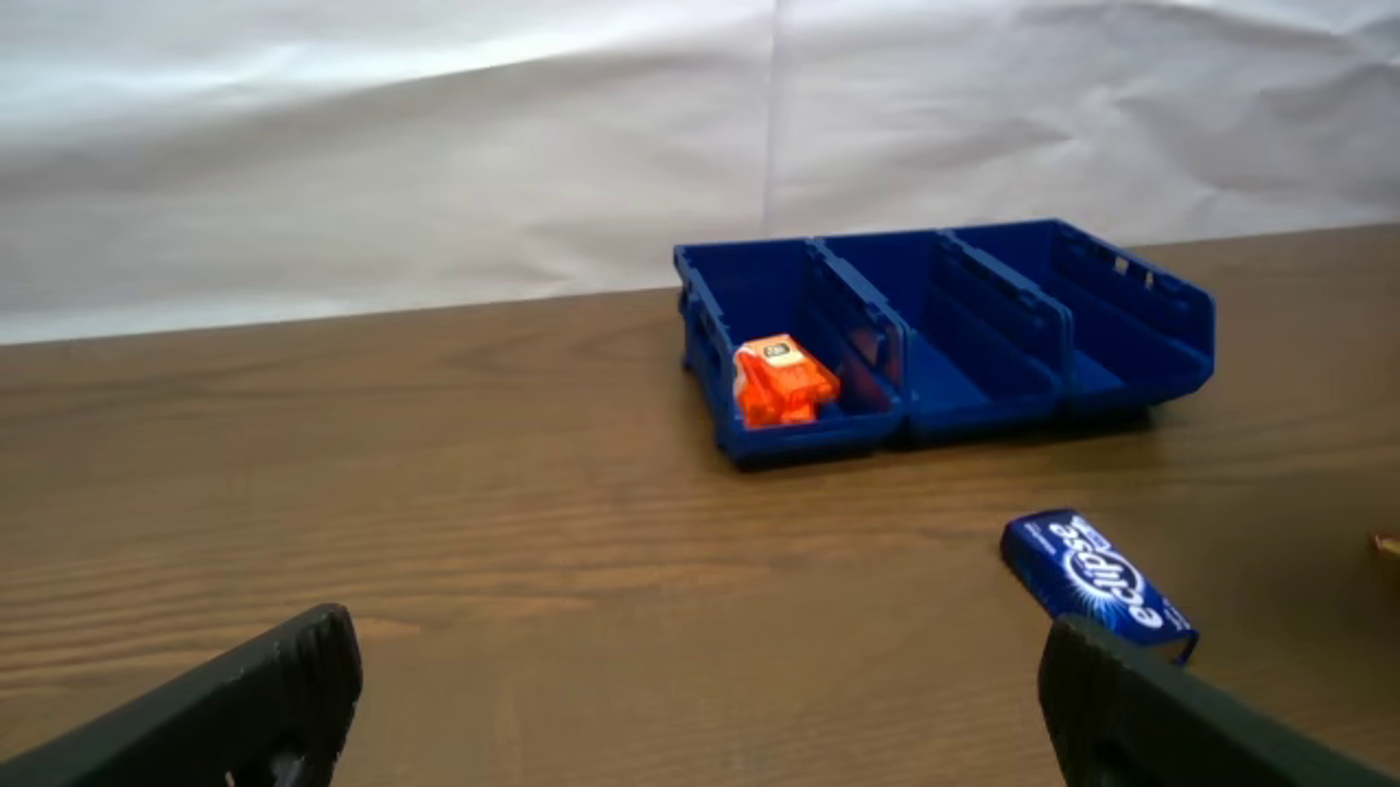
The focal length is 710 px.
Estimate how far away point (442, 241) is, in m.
0.56
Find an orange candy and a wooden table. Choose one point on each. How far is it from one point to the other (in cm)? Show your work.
Orange candy: at (782, 381), depth ≈ 40.9 cm
Wooden table: at (436, 503), depth ≈ 38.2 cm
Gap in the image plane ≈ 20.1 cm
Depth gap = 40.9 - 38.2 = 2.7 cm
Straight-line distance = sqrt(gap in the image plane^2 + depth gap^2) = sqrt(20.1^2 + 2.7^2) = 20.3 cm
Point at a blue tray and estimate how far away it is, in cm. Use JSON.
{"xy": [996, 409], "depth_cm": 40.7}
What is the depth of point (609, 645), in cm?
30.3
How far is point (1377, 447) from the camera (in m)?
0.42
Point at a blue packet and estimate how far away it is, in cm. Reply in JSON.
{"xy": [1099, 580], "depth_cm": 29.9}
